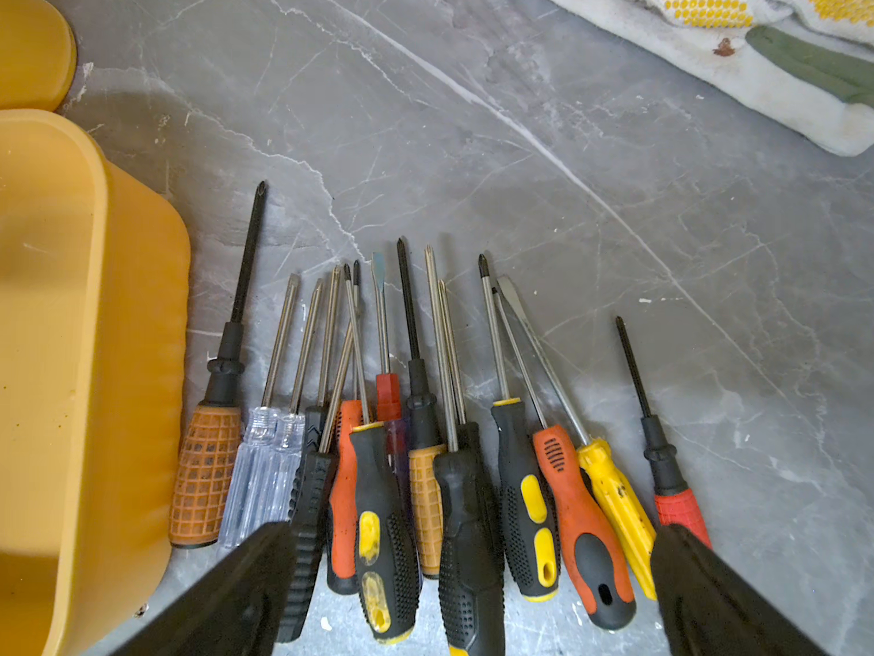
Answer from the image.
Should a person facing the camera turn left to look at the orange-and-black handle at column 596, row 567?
yes
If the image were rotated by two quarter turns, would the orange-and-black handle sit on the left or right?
left
